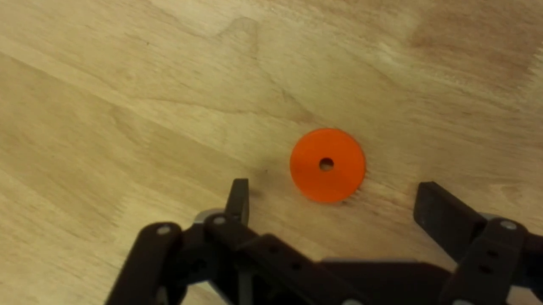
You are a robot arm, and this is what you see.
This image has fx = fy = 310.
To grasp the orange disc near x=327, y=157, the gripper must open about 0.036 meters.
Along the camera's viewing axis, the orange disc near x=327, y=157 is 0.154 meters out.
